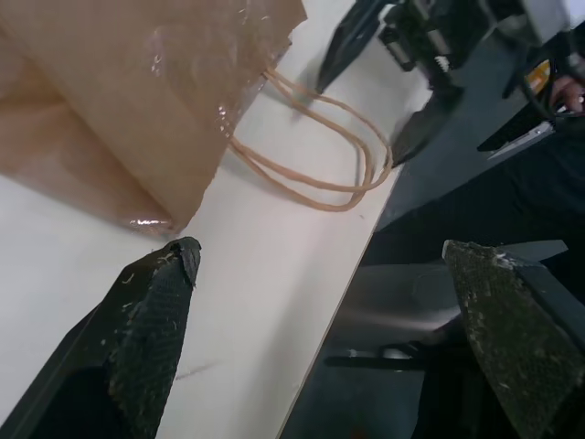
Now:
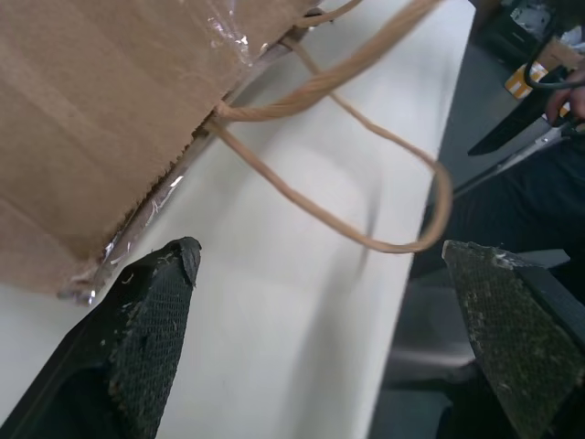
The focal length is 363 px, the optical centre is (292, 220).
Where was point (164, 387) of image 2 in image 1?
on the gripper
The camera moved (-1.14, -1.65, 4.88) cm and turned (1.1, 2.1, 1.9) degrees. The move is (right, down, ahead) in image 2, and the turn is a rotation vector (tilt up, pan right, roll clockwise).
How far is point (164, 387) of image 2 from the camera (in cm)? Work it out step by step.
Same point in image 1: it moves with the camera, so can't triangulate
Depth ≈ 7.5 cm
